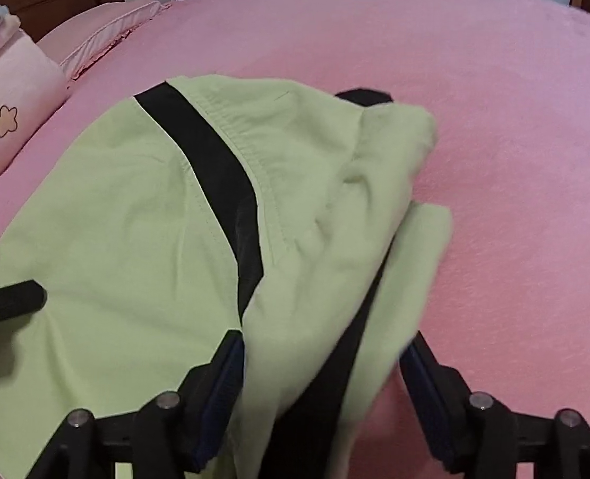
Query: Point column 200, row 62 further away than point column 412, row 314?
A: No
B: Yes
Result: B
Query: Which one is less deep in the scene, point column 242, row 5 or point column 483, row 389?
A: point column 242, row 5
B: point column 483, row 389
Result: B
Query: Give me the range from the camera to point column 473, row 138.
A: 138 mm
B: 215 mm
Result: B
Query: How far away from the viewer does point column 124, row 279 sit?
A: 254 mm
B: 175 mm
Result: B
Query: Estimate the distance from the camera to point column 279, row 260.
A: 141 mm
B: 206 mm
Result: A
